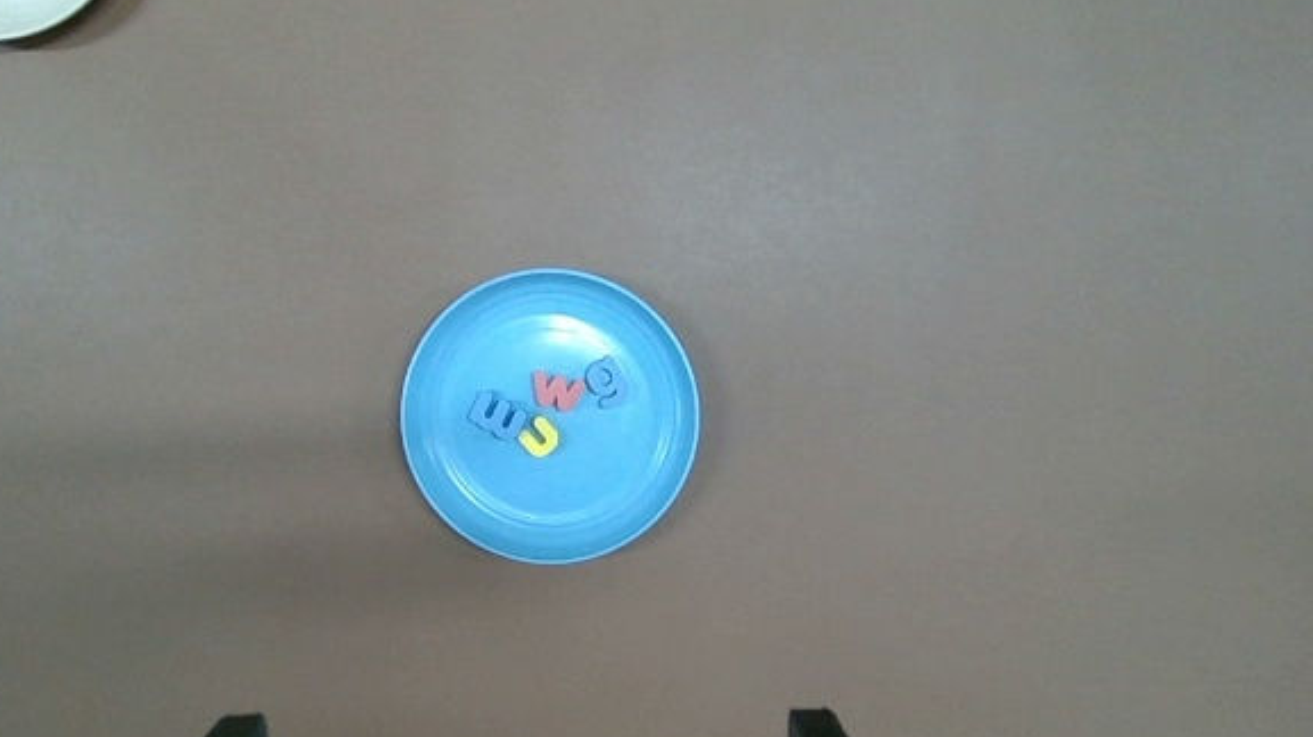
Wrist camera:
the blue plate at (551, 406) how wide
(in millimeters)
196 millimeters
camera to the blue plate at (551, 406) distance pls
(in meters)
0.596 meters
